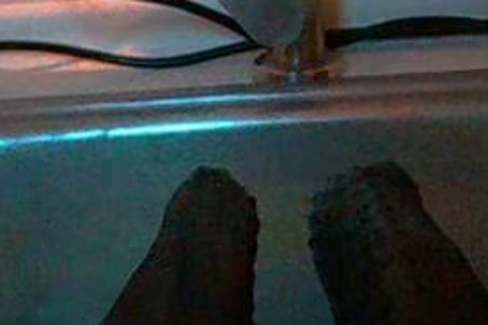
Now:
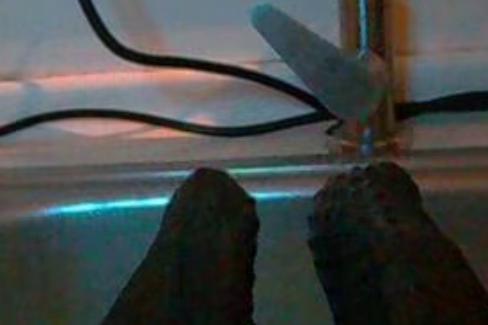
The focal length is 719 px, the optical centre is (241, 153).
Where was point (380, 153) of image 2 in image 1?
[309, 81]
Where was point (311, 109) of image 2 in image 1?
[239, 37]
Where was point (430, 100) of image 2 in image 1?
[362, 27]
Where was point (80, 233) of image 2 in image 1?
out of view
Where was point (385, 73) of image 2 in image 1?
out of view
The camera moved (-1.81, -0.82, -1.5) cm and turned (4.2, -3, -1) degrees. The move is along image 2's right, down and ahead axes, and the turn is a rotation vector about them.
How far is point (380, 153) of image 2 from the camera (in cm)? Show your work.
Match in image 1: (309, 81)
Lens distortion: small
With the camera's turn undone = (309, 81) rotated by (-4.2, 3, 1) degrees = (348, 135)
Disparity in x = 348 − 380 = -32 px
Pixels from centre = 348 − 241 = 107 px
Depth = (focal length × move right − pixels from centre × move ahead) ÷ disparity = (719 × (-1.81) − 107 × (-1.5)) ÷ (-32) = (-1301.39 − (-160.5)) ÷ (-32) = -1140.89 ÷ (-32) = 35.7 cm
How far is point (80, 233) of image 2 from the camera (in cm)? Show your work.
Match in image 1: out of view, so can't triangulate
Depth by eye ≈ 34.7 cm
